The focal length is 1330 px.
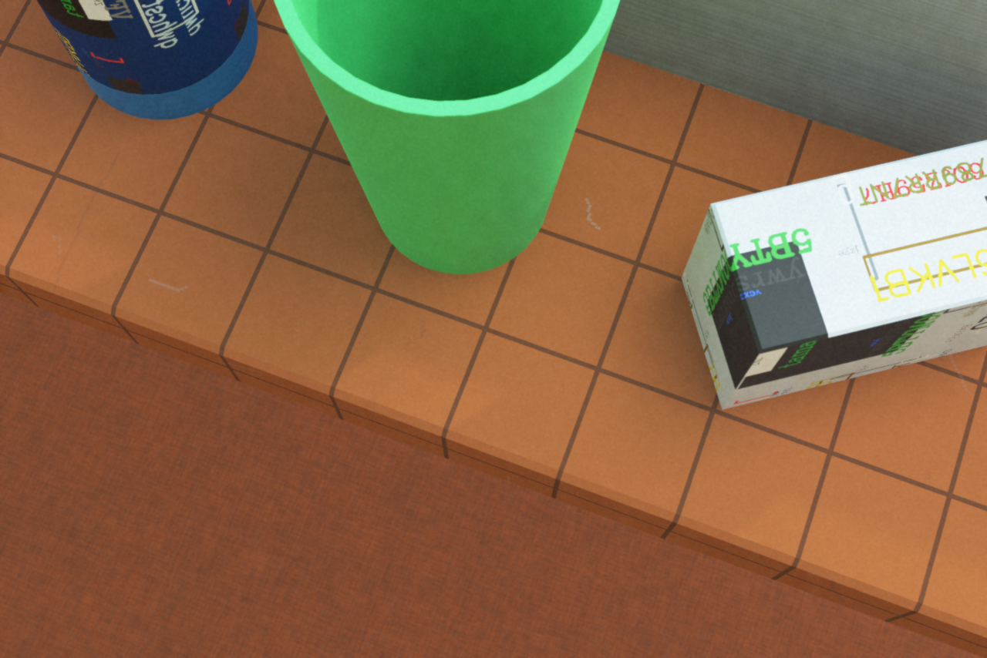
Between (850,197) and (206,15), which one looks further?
(206,15)

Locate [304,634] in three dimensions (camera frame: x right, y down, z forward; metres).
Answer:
(-0.168, 0.272, 1.181)

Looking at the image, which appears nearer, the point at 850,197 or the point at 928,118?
the point at 850,197

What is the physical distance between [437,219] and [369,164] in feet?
0.088

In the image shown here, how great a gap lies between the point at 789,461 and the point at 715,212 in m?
0.074

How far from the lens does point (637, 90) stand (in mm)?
370

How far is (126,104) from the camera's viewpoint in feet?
1.185

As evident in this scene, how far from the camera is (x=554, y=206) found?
1.179 ft

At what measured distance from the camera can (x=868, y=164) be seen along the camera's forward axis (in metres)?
0.363

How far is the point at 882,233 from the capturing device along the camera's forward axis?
11.87 inches

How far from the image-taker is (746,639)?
3.869 feet

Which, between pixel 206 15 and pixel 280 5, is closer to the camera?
pixel 280 5

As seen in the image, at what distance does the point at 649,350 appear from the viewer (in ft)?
1.139

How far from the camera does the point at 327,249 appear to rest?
356mm

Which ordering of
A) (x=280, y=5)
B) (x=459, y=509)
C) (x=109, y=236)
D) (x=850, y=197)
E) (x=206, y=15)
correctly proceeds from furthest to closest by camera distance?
(x=459, y=509)
(x=109, y=236)
(x=206, y=15)
(x=850, y=197)
(x=280, y=5)

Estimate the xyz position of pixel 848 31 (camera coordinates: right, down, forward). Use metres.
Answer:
(0.087, -0.073, 0.323)

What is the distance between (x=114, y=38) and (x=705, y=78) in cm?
15.8

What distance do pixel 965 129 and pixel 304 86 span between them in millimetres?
178

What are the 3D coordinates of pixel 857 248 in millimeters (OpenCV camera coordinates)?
(83, -18, 300)

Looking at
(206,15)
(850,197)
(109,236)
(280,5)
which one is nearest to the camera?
(280,5)

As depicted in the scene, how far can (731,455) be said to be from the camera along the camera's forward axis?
13.32 inches

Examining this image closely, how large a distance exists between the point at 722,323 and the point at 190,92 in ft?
0.509

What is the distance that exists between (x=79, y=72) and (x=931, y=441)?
252 millimetres
